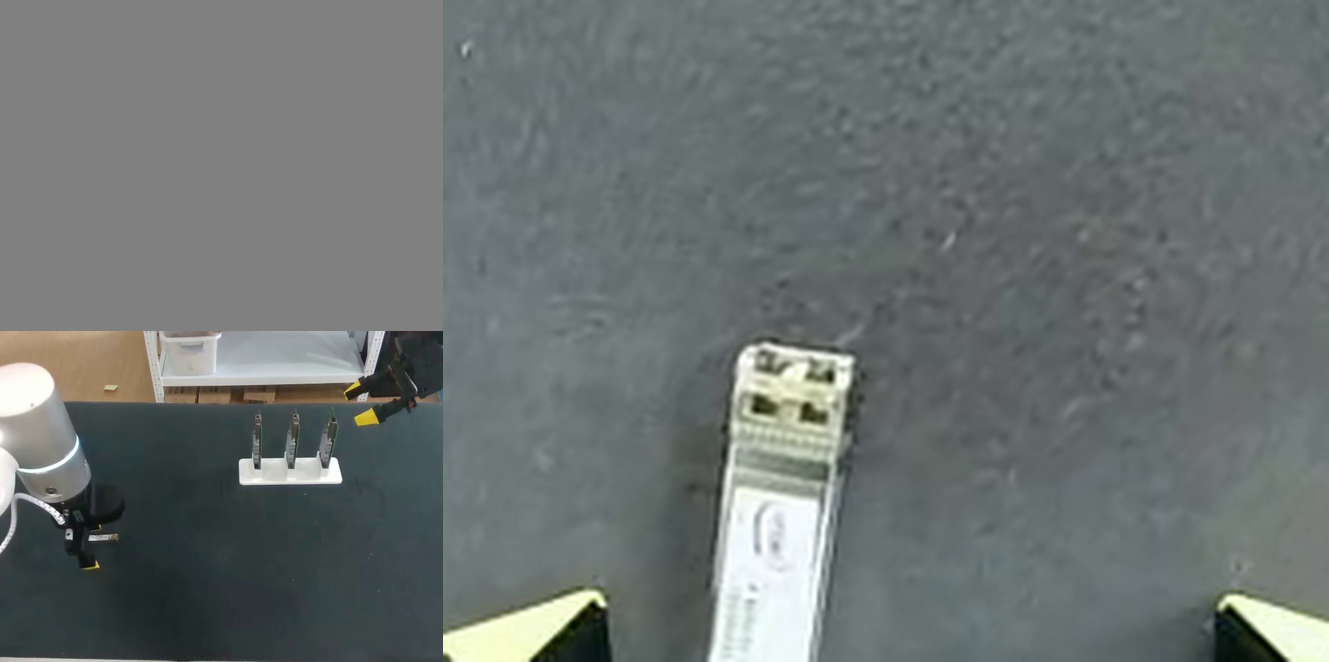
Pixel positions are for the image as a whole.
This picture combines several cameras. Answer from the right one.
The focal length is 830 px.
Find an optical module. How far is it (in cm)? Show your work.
Pixel: (759, 604)
Edge pixels: (717, 546), (831, 560)
Span in the image = √((831 - 717)² + (560 - 546)²) = 115 px
True span ≈ 1.4 cm
Depth = focal length · true span / span in the image = 830 · 1.4 / 115 = 10.1 cm
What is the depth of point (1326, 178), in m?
0.103
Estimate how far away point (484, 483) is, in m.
0.107
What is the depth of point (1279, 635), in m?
0.087
